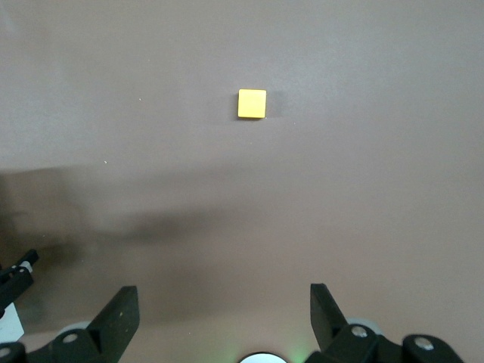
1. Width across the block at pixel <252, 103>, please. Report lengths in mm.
Somewhere near 53 millimeters.
